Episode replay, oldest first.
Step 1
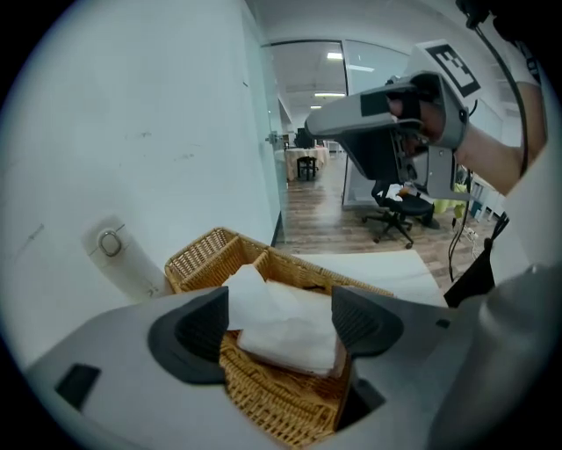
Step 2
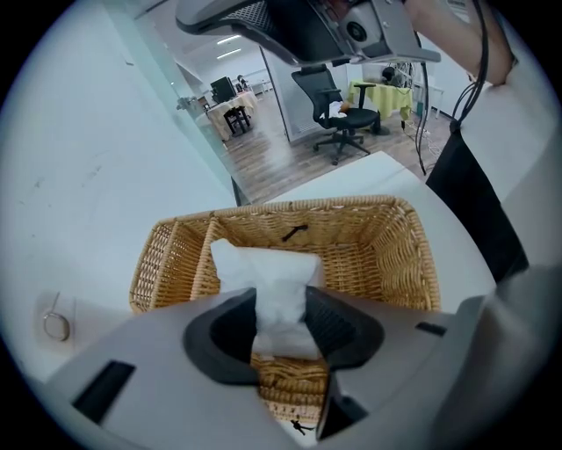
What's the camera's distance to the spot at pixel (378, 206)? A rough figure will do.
~0.1 m.

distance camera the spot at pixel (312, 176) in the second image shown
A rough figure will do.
~1.2 m.

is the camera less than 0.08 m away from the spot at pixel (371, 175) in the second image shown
No.

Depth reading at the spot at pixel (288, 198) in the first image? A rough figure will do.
~2.2 m.

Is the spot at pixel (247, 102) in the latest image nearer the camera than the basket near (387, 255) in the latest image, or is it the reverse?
The basket near (387, 255) in the latest image.

